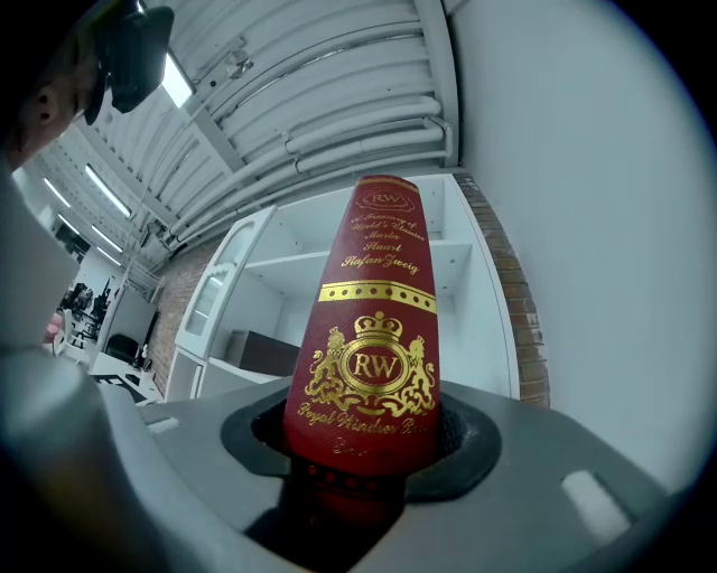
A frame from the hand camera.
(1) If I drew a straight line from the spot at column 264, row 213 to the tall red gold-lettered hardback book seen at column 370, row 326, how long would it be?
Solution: Approximately 806 mm
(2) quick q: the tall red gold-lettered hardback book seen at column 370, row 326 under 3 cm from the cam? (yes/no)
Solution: No
